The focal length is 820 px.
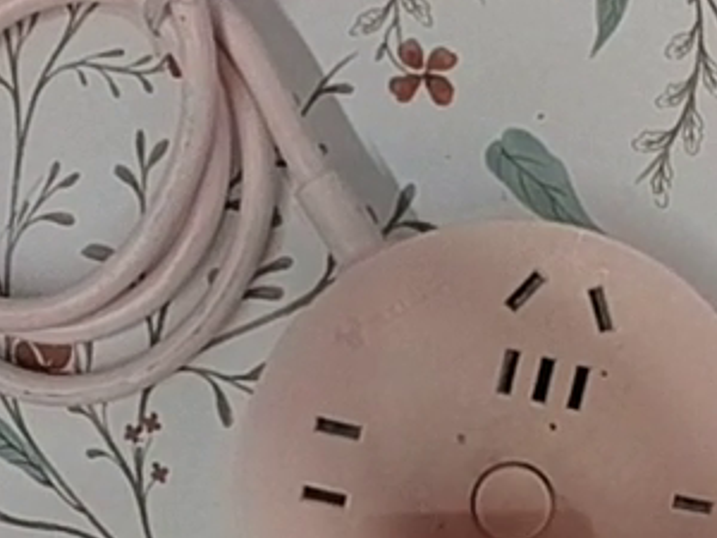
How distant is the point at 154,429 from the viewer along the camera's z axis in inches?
6.81

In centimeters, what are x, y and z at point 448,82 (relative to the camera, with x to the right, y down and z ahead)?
(1.8, -3.9, 16.7)

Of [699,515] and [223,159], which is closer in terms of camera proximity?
[699,515]

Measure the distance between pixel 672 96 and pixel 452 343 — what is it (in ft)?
0.25

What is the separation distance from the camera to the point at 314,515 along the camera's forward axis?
0.462 feet

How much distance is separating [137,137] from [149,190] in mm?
12

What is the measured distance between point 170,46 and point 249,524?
3.63 inches

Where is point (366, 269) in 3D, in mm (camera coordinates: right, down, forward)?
(1, 0, 140)

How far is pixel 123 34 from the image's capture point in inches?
6.85

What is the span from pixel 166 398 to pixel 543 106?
3.98 inches

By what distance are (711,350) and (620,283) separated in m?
0.02

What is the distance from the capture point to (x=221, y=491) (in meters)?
0.17

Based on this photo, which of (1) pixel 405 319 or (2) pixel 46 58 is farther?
(2) pixel 46 58

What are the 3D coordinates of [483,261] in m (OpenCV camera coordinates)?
(0.021, -0.001, 0.138)

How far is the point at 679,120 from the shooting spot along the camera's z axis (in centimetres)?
16.3

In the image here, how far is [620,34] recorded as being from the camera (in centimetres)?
16.4

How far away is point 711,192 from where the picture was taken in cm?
16.2

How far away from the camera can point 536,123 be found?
16.6 cm

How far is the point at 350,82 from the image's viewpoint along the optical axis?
169 mm

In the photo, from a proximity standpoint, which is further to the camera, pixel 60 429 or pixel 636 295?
pixel 60 429

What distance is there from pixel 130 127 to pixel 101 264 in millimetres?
31
